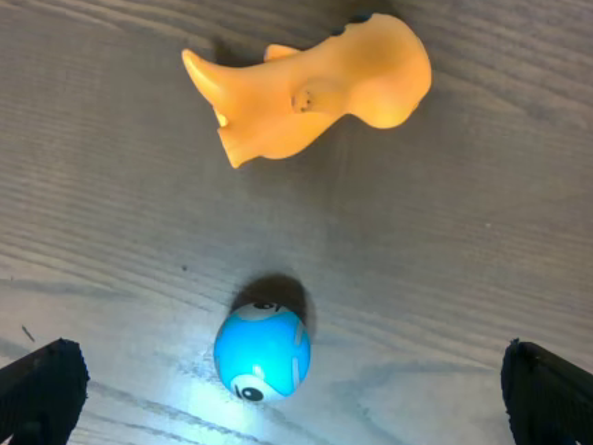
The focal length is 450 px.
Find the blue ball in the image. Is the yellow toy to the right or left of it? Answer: right
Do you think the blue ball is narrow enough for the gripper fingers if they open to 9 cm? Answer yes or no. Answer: Yes
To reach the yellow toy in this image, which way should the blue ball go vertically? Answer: up
